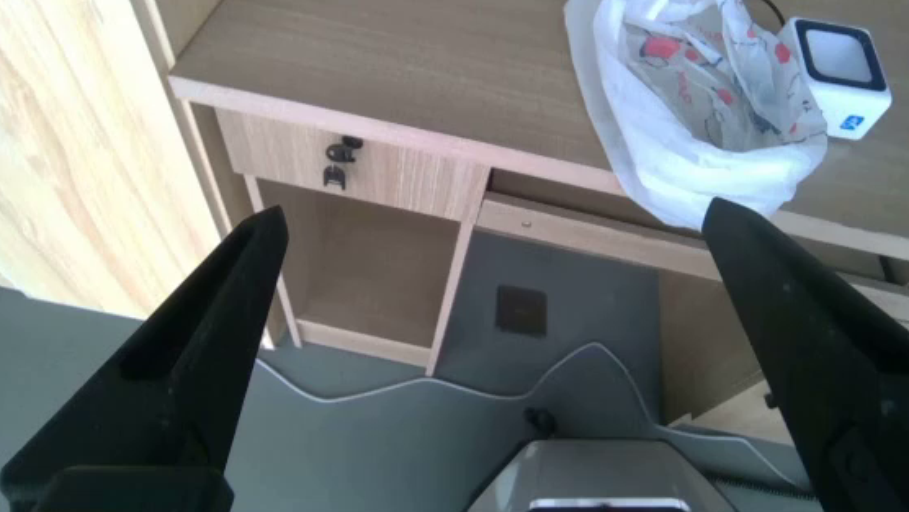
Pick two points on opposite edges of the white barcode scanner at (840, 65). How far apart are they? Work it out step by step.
Physical span ≈ 13.0 cm
Edge pixels: (819, 21), (870, 128)
Apparent span = √((870 − 819)² + (128 − 21)²) = 119 px
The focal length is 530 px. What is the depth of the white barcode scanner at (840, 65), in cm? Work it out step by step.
Depth = focal length × physical span ÷ apparent span = 530 × 13.0 ÷ 119 = 57.9 cm
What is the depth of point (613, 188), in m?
0.510
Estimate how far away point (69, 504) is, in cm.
6.2
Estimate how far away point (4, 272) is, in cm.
94.8
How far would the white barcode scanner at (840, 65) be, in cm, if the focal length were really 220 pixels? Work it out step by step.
Depth = focal length × physical span ÷ apparent span = 220 × 13.0 ÷ 119 = 24.0 cm
